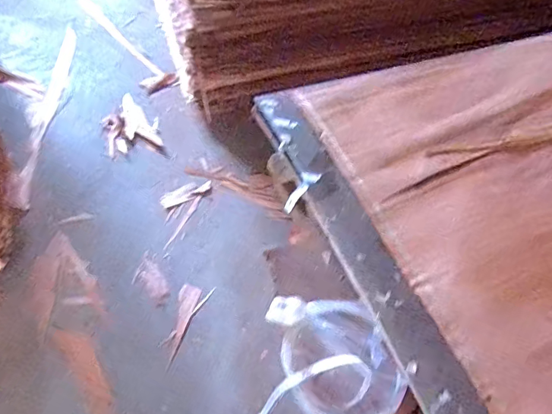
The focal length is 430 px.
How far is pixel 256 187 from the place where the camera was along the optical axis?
164.6cm

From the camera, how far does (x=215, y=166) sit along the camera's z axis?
5.581 ft

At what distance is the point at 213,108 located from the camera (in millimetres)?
1753

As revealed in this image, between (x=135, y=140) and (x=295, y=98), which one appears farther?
(x=135, y=140)

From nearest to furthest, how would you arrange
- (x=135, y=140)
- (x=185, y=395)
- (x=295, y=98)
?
1. (x=295, y=98)
2. (x=185, y=395)
3. (x=135, y=140)

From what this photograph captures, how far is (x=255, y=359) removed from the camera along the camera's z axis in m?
1.263

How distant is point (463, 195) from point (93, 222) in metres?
1.313

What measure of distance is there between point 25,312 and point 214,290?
2.065 ft

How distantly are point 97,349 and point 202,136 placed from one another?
92.7 cm

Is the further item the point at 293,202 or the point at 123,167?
the point at 123,167

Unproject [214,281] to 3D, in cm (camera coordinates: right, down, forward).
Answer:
(-21.5, 25.5, 142.8)

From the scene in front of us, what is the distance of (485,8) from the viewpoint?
5.583 ft

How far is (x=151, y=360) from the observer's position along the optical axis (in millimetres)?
1240

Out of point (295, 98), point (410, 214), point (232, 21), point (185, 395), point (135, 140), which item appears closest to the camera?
point (410, 214)

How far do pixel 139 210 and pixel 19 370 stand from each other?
67.2 cm

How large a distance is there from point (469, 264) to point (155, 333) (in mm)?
989

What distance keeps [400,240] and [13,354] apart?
4.081ft

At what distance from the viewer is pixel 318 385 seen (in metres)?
0.670

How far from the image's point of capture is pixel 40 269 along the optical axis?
54.86 inches

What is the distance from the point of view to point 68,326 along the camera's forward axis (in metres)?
1.295

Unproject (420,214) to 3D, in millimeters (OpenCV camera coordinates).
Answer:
(206, 13, 651)

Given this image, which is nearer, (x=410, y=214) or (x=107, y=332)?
(x=410, y=214)

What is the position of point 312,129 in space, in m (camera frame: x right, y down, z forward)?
(0.056, -0.128, 0.745)
